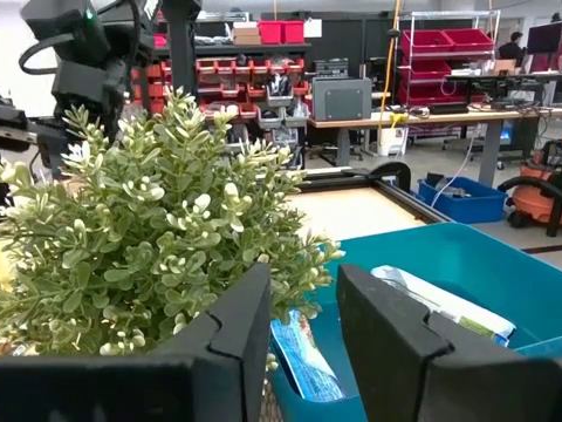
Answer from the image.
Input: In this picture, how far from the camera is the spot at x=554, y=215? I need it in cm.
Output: The depth is 219.7 centimetres.
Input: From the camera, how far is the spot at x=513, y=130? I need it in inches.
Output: Approximately 119.0 inches.
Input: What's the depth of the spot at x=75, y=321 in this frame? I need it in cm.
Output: About 15.2 centimetres.
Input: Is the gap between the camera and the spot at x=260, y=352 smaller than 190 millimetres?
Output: Yes
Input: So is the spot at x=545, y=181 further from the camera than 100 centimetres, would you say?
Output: Yes
